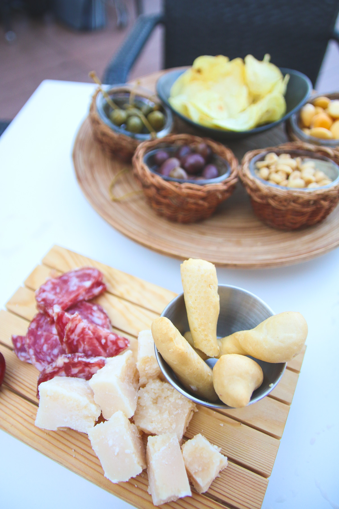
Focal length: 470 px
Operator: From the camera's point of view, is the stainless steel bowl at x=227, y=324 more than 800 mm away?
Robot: Nope.
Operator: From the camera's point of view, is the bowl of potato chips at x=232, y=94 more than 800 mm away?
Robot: Nope.
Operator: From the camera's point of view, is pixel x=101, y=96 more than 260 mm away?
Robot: Yep.
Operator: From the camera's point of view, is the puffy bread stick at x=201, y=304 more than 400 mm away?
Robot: Nope.
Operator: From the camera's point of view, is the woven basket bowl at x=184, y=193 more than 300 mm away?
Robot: Yep.
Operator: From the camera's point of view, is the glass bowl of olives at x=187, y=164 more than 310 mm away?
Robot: Yep.
